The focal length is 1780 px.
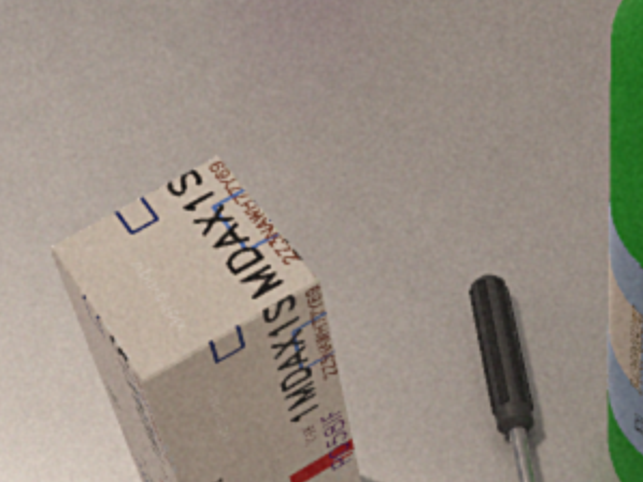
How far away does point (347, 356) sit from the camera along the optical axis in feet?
2.504

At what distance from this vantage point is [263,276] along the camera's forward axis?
557 mm

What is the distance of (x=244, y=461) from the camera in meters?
0.600

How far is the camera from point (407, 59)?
86.5 cm

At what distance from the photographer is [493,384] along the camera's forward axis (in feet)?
2.396

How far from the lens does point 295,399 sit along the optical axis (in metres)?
0.591

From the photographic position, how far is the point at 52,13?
91.4 centimetres

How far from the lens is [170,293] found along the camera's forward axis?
0.558 metres

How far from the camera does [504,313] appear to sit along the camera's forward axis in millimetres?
748
